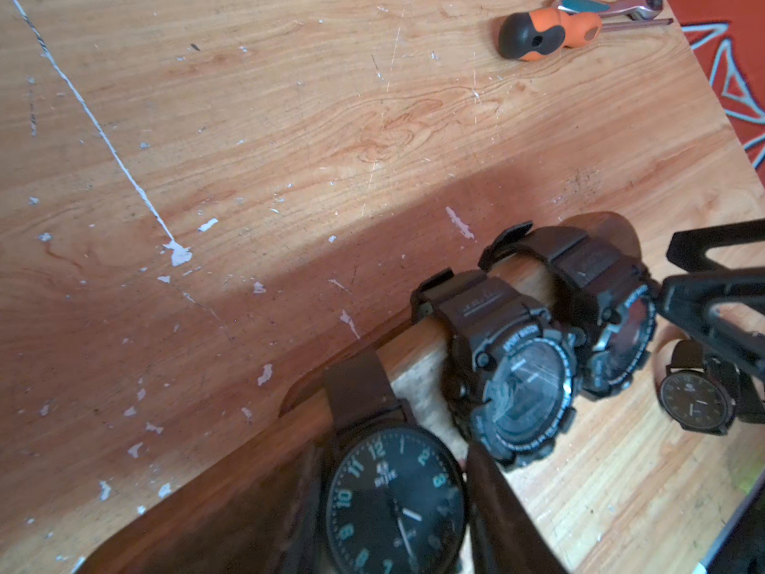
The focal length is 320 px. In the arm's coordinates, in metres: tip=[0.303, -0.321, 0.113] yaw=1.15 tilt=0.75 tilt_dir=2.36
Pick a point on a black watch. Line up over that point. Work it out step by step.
Black watch: pixel (507, 389)
Going straight down, the gripper lands at: (393, 459)
Offset right in the image ≈ 0.039 m
Offset up in the image ≈ 0.018 m
Image right, in the arm's axes = (cos(yaw), sin(yaw)) = (cos(1.15), sin(1.15)) = (0.408, 0.913)
Image up, in the arm's axes = (-sin(yaw), cos(yaw)) = (-0.913, 0.408)
Move = offset right · image right + offset up · image up = 0.039 · (0.408, 0.913) + 0.018 · (-0.913, 0.408) = (-0.001, 0.043) m
New position = tip + move = (0.303, -0.321) + (-0.001, 0.043) = (0.302, -0.278) m
Length of the move = √((-0.001)² + 0.043²) = 0.043 m
Already lined up (within 0.02 m)? 0.043 ≥ 0.02, so no
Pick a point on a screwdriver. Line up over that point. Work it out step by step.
Screwdriver: pixel (535, 32)
Going straight down, the gripper lands at: (393, 459)
Offset right in the image ≈ 0.136 m
Offset up in the image ≈ 0.255 m
Image right, in the arm's axes = (cos(yaw), sin(yaw)) = (cos(1.15), sin(1.15)) = (0.408, 0.913)
Image up, in the arm's axes = (-sin(yaw), cos(yaw)) = (-0.913, 0.408)
Move = offset right · image right + offset up · image up = 0.136 · (0.408, 0.913) + 0.255 · (-0.913, 0.408) = (-0.177, 0.228) m
New position = tip + move = (0.303, -0.321) + (-0.177, 0.228) = (0.126, -0.093) m
Length of the move = √((-0.177)² + 0.228²) = 0.289 m
Already lined up (within 0.02 m)? 0.289 ≥ 0.02, so no
